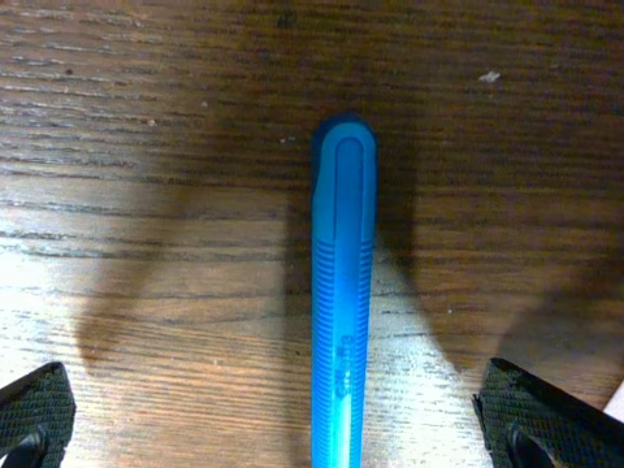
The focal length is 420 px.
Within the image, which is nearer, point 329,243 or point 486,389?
point 329,243

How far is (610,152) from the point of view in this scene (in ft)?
0.270

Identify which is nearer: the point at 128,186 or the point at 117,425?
the point at 128,186

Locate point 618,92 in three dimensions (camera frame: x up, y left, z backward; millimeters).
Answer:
(25, -53, -78)

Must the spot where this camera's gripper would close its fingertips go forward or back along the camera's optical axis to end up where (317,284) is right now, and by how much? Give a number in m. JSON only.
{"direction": "back", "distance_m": 0.017}

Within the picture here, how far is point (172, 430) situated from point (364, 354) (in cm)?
6.1

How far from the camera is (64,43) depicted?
0.067 m

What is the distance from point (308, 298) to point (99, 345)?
50mm

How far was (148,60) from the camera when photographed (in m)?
0.069

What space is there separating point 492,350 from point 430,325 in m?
0.017

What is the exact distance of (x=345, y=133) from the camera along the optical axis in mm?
69

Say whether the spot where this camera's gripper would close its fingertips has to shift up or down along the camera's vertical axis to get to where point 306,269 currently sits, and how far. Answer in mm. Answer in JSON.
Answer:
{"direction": "up", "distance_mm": 26}

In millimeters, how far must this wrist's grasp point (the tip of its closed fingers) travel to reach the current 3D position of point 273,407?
15

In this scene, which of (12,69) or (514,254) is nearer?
(12,69)

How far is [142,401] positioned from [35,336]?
0.030 metres

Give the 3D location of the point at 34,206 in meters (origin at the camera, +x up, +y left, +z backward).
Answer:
(0.006, 0.056, -0.080)

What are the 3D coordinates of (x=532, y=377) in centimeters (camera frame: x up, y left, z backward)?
(-2.8, -4.3, -8.5)

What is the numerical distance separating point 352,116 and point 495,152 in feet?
0.093

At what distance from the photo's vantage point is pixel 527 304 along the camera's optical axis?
97mm

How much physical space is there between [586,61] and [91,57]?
0.084 meters

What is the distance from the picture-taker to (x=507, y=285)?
94 millimetres

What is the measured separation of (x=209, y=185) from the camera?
0.080 meters

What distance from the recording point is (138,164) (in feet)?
0.252

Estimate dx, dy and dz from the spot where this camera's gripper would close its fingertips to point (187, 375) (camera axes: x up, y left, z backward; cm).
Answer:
(0.0, 2.2, -0.5)

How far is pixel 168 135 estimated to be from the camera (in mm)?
75
